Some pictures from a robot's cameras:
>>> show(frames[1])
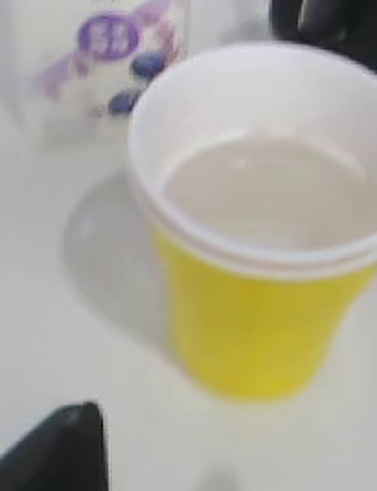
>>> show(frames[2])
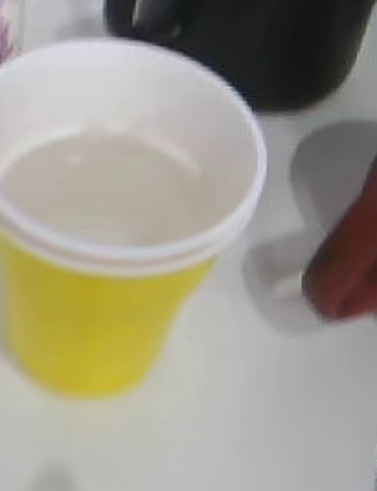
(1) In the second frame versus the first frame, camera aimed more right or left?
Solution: right
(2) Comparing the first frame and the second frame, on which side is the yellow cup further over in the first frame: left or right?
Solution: right
